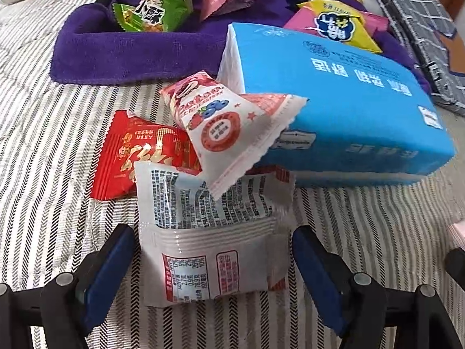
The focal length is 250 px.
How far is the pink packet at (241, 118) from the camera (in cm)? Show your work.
Real span ≈ 3.5 cm
Edges: (192, 143), (289, 94)
Span in pixels = sqrt((289 - 192)^2 + (143 - 94)^2) = 109 px
Distance = focal length * real span / span in pixels = 250 * 3.5 / 109 = 8.0 cm
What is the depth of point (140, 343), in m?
0.092
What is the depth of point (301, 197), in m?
0.141
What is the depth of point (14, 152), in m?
0.131
